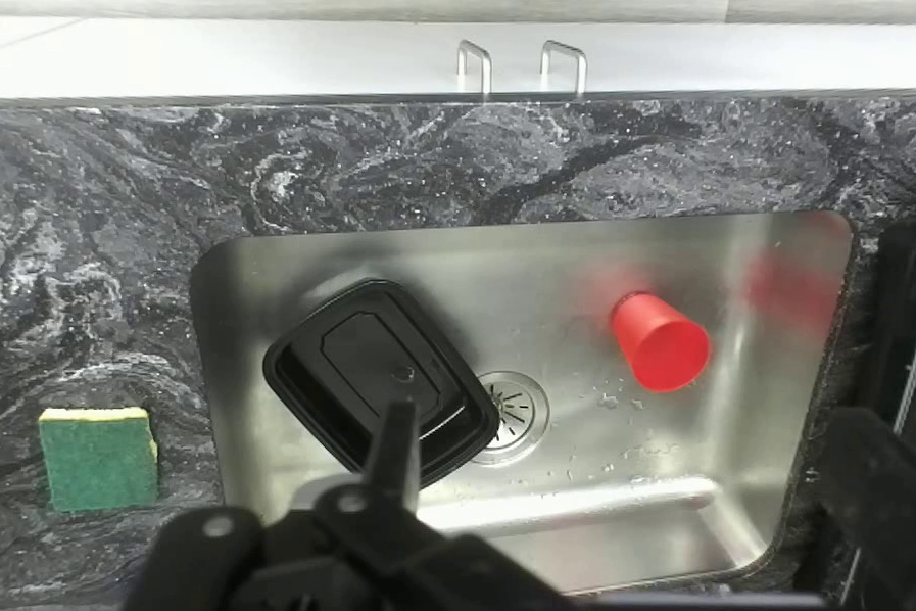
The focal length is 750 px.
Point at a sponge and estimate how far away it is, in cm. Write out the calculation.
Position in the image: (102, 463)
Edges: (44, 460), (157, 456)
Apparent size = sqrt((157 - 44)^2 + (460 - 456)^2) = 113 px
True size ≈ 7.7 cm
Distance = focal length * true size / apparent size = 750 * 7.7 / 113 = 51.1 cm
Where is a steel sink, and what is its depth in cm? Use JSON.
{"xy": [549, 287], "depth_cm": 72.1}
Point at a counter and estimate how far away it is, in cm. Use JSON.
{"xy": [38, 254], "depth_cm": 47.9}
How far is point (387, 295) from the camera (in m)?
0.68
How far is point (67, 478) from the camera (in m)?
0.55
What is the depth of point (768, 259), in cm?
71.4
